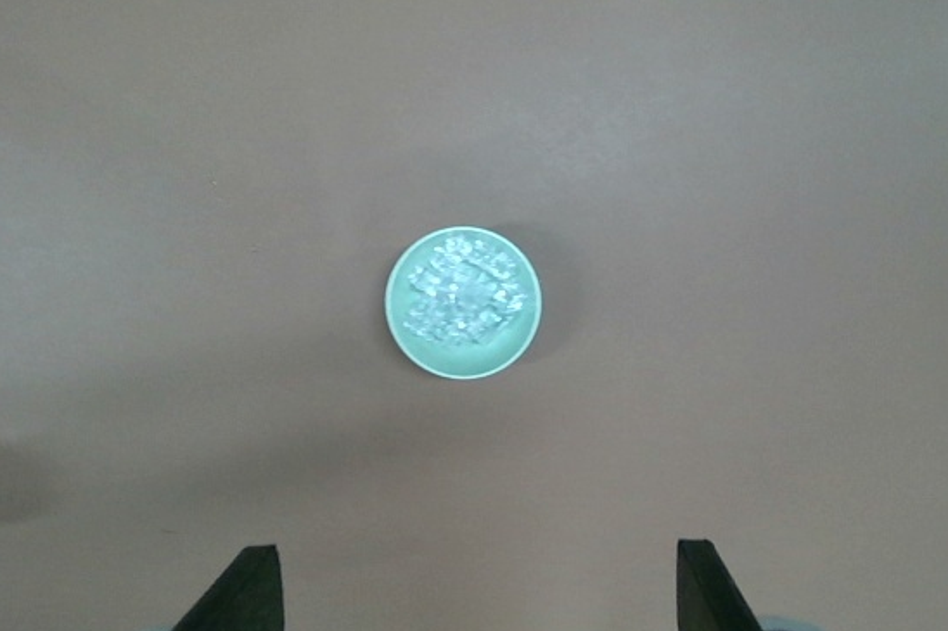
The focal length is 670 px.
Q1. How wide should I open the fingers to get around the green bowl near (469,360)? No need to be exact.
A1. 14 cm.

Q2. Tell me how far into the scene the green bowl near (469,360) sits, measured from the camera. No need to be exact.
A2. 60 cm.

